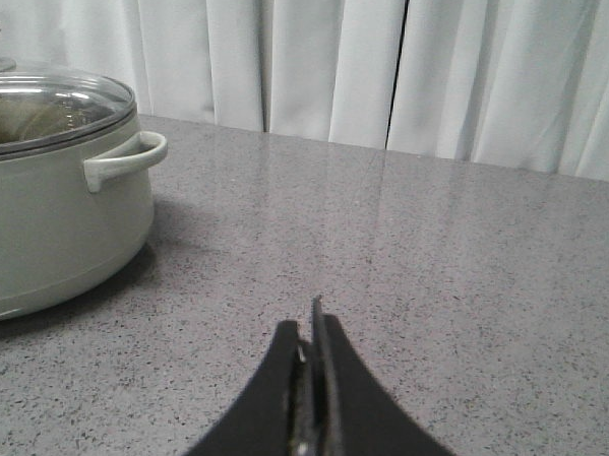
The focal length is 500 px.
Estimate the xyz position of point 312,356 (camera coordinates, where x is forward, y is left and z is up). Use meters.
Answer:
(0.097, -0.002, -0.025)

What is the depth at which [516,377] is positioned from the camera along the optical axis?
14.10 inches

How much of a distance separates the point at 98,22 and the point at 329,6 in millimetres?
384

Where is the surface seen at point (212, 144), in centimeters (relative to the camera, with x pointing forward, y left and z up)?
(73.8, 13.6, 12.3)

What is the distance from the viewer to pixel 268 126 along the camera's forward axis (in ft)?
2.662

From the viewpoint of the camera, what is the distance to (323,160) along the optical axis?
0.705m

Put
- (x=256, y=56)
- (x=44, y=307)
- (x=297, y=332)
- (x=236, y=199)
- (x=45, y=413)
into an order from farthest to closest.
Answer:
(x=256, y=56) → (x=236, y=199) → (x=44, y=307) → (x=45, y=413) → (x=297, y=332)

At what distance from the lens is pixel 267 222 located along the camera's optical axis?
537mm

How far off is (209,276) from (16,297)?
149 millimetres

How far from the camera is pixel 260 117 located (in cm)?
80.0

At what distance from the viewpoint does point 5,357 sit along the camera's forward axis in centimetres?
34.7

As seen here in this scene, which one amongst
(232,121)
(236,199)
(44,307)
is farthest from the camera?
(232,121)

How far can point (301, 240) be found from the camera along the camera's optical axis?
50.8 centimetres

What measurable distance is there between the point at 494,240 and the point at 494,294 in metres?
0.102

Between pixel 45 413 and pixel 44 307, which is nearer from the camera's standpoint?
pixel 45 413

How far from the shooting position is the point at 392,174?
677 mm

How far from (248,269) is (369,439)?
1.286 feet

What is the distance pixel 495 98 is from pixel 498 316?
1.242 feet

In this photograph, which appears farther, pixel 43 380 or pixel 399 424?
pixel 43 380

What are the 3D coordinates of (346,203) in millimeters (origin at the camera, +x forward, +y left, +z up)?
(590, -49, 29)

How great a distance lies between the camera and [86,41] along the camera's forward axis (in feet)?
2.717

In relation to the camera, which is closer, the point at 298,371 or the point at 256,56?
the point at 298,371

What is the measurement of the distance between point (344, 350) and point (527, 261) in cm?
45.2
